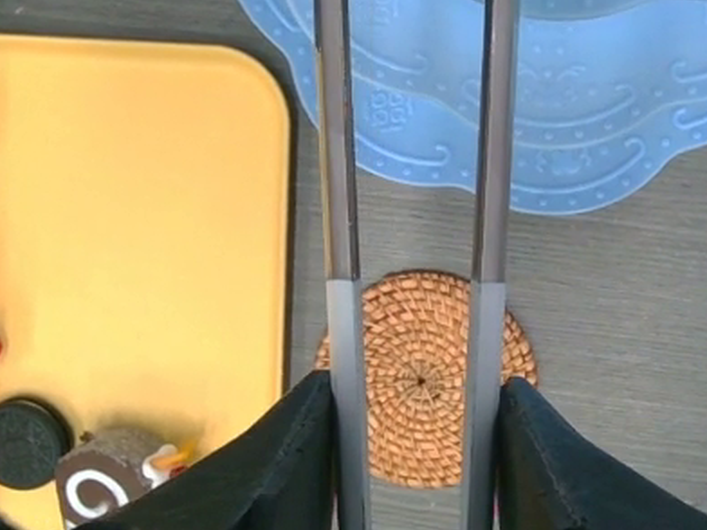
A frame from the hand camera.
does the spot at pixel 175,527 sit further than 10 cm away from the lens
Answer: nope
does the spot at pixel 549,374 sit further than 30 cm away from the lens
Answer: yep
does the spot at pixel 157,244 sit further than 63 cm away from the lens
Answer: nope
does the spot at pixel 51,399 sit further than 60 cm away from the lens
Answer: nope
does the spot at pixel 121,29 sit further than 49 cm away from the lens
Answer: nope
